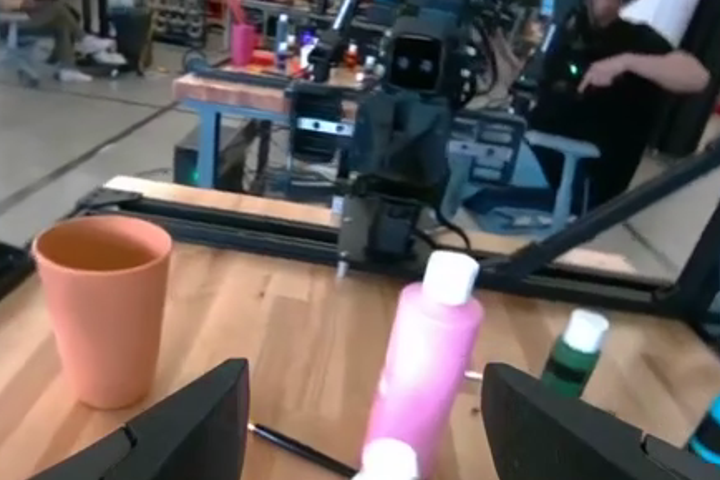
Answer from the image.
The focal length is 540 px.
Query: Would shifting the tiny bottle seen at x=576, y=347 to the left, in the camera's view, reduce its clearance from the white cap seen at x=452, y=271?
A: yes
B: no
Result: A: yes
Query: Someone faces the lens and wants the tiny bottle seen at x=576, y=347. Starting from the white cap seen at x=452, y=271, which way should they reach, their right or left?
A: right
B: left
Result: B: left
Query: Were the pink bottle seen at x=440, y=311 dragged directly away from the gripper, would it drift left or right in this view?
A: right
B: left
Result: A: right
